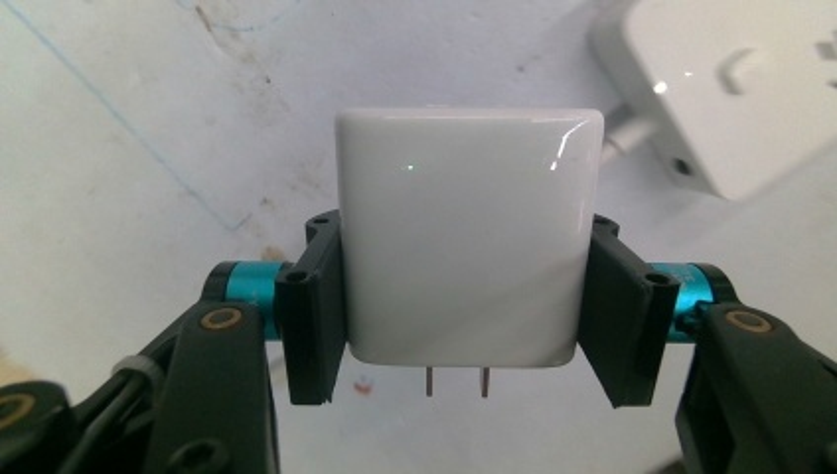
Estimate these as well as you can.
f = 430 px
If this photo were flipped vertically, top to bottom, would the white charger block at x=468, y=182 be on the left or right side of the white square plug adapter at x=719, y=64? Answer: Left.
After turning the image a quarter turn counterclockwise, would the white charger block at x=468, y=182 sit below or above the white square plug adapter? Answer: Below.
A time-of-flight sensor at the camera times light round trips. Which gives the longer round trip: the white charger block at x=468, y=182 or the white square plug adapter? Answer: The white square plug adapter.
